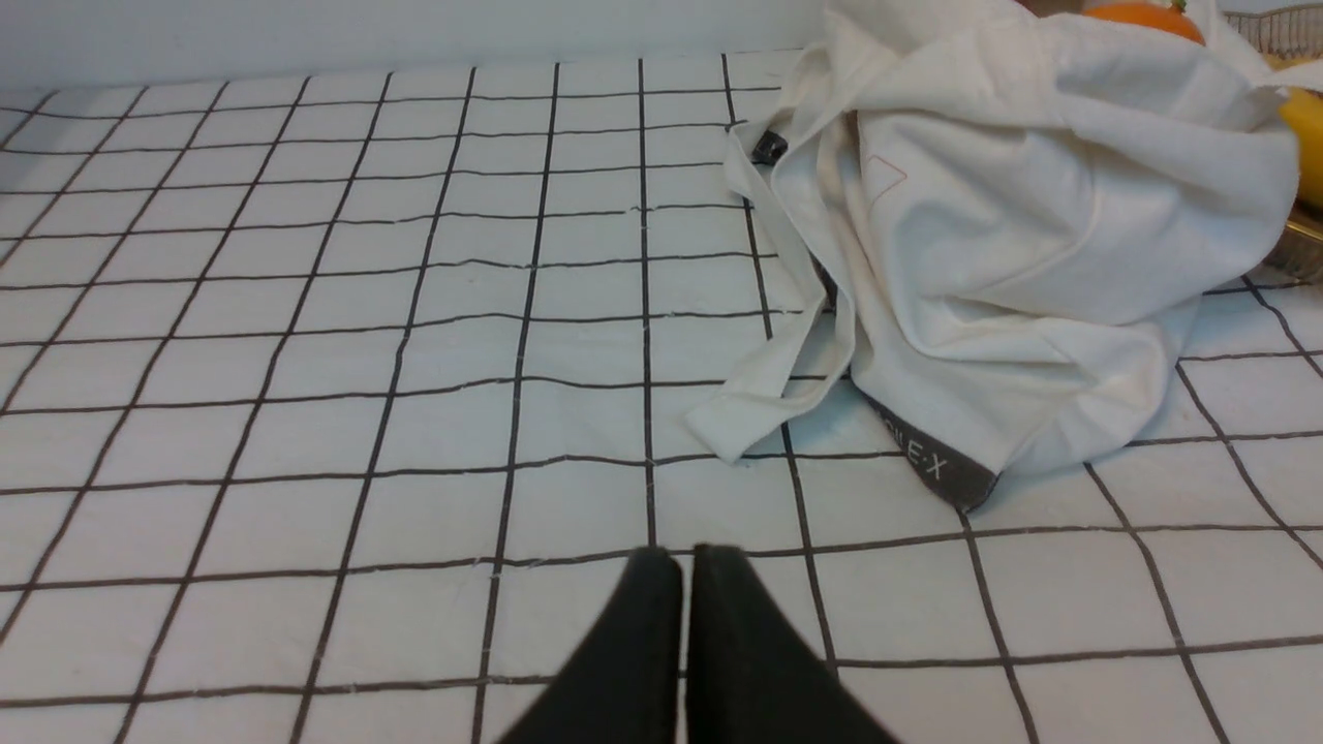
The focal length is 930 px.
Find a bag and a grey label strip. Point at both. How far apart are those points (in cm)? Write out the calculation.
Bag: at (1035, 257), depth ≈ 30.9 cm
Grey label strip: at (930, 470), depth ≈ 29.8 cm
Offset in the image plane ≈ 7.9 cm
Depth offset = 30.9 − 29.8 = 1.1 cm
Distance = √(offset in the image plane² + depth offset²) = √(7.9² + 1.1²) = 8.0 cm
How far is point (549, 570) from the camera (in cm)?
28.2
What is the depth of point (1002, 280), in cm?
31.8
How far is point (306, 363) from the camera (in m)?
0.353
